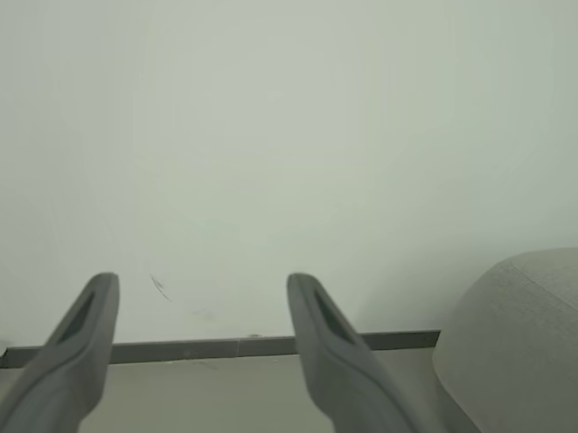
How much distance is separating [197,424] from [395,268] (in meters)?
0.49

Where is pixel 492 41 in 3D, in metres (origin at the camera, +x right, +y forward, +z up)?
(0.318, 0.753, 0.276)

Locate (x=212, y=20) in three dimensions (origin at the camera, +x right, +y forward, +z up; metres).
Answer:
(-0.112, 0.626, 0.284)

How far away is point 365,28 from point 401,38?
0.207 feet

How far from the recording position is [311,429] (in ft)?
2.41

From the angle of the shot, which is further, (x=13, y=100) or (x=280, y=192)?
(x=280, y=192)

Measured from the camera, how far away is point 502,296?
0.65 meters

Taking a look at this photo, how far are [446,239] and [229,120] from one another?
1.617 ft

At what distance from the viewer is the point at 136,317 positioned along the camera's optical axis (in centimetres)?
77.0

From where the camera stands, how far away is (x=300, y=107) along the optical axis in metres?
0.71

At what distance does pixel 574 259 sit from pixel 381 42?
42.3 centimetres

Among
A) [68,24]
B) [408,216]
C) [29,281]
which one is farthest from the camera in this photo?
[408,216]

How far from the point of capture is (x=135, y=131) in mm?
647

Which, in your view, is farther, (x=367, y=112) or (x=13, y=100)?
(x=367, y=112)

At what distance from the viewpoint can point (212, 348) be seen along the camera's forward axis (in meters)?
0.84

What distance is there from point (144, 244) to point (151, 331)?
0.19 meters

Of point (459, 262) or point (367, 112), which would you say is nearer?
point (367, 112)

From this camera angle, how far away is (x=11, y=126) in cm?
59.1

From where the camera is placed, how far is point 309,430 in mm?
730

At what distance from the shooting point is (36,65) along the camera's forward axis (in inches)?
22.69

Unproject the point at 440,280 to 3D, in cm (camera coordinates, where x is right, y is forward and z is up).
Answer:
(31.0, 93.5, -13.6)

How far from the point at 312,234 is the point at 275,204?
98 millimetres

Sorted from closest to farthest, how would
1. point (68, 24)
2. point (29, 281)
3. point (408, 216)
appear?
point (68, 24) < point (29, 281) < point (408, 216)
